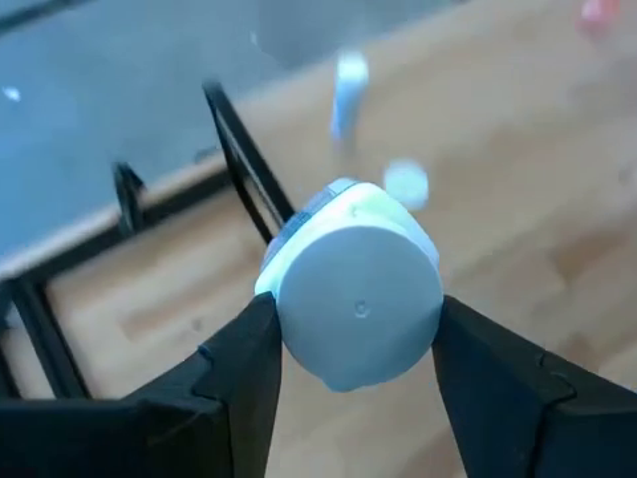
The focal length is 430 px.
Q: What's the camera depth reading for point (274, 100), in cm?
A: Depth: 33.3 centimeters.
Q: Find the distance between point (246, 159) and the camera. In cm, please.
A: It's about 28.4 centimeters away.
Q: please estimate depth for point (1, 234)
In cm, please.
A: That's 129.4 centimeters.
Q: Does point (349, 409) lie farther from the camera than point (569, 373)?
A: Yes
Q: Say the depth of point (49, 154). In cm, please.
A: It's 136.9 centimeters away.
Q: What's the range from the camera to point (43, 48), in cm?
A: 147.5 centimeters from the camera.
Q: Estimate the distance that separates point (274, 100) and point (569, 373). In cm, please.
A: Roughly 30.5 centimeters.
